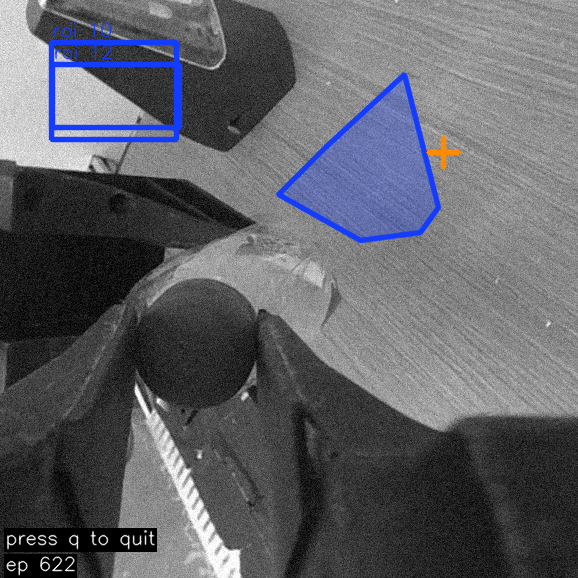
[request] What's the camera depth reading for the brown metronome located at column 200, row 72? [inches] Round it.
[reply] 18 inches.
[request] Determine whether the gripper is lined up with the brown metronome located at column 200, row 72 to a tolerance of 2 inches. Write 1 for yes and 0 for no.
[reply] 0
